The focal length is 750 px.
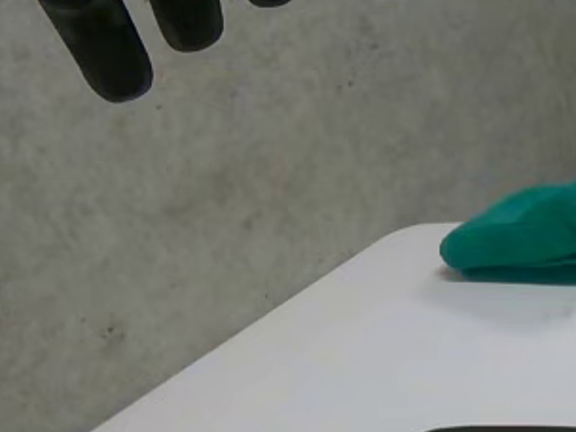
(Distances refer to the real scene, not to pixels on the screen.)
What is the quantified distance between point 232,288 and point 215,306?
2.9 cm

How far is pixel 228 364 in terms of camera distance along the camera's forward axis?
0.78 m

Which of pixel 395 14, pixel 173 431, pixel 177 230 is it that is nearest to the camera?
pixel 173 431

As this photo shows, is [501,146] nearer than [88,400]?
No

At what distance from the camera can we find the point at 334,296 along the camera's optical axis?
85.9 cm

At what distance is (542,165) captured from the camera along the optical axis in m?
1.30

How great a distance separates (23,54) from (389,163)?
49.7cm

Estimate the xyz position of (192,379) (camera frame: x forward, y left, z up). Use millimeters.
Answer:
(779, 96, -169)

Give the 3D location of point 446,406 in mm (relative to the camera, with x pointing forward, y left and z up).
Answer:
(535, -117, -142)

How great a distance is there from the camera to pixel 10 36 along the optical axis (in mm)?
726

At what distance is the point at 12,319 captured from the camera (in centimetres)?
71.2

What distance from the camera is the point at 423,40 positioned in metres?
1.10

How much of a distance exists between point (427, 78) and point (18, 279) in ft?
2.12

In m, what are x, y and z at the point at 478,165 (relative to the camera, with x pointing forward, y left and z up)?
(1.176, -0.307, 0.081)

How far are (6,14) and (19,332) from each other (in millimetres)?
287

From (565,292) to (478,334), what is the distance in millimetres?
91

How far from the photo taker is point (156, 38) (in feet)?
2.69

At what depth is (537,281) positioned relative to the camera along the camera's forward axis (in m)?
0.68

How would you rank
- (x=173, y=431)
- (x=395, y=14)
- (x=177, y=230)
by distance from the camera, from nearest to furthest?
(x=173, y=431), (x=177, y=230), (x=395, y=14)

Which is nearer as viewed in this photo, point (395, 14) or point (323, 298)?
point (323, 298)

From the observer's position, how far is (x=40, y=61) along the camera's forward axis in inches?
29.22

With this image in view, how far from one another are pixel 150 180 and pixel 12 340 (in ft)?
0.68
